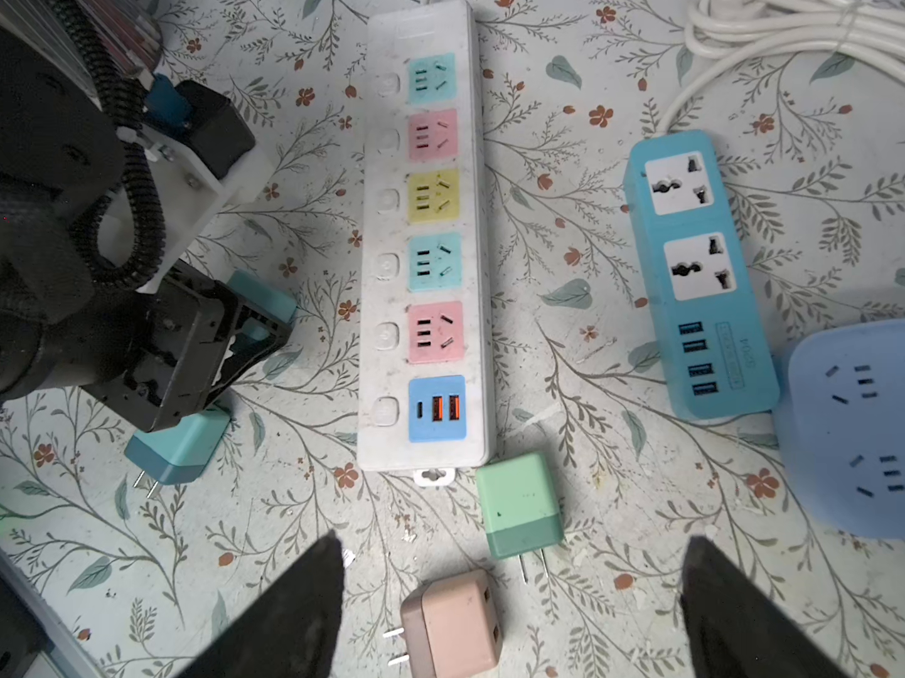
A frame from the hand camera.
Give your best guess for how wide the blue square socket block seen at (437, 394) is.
1.3 in

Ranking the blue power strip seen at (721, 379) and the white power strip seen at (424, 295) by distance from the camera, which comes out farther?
the white power strip

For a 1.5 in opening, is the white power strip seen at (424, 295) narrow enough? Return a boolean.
false

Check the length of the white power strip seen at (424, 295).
11.8 in

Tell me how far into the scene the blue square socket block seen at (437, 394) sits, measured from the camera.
9.7 in

